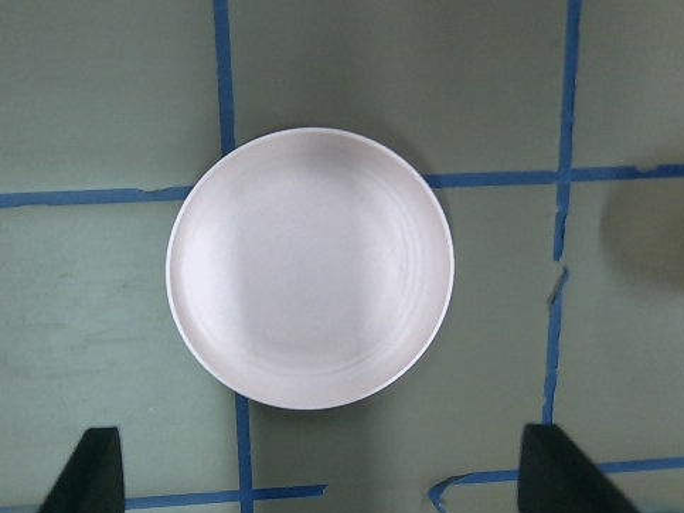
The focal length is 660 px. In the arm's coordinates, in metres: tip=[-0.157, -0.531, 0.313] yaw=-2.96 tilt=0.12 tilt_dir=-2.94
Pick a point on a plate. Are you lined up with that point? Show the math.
Plate: at (309, 255)
Where the gripper would land: (246, 247)
Gap right in the image ≈ 0.044 m
Gap up in the image ≈ -0.007 m
Image right, in the arm's axes = (cos(yaw), sin(yaw)) = (cos(-2.96), sin(-2.96)) = (-0.984, -0.181)
Image up, in the arm's axes = (-sin(yaw), cos(yaw)) = (0.181, -0.984)
Move = gap right * image right + gap up * image up = 0.044 * (-0.984, -0.181) + (-0.007) * (0.181, -0.984) = (-0.045, -0.001) m
Goal = tip + move = (-0.157, -0.531) + (-0.045, -0.001) = (-0.202, -0.532) m
Length of the move = sqrt((-0.045)^2 + (-0.001)^2) = 0.045 m
Lined up (within 0.02 m)? 0.045 >= 0.02, so no
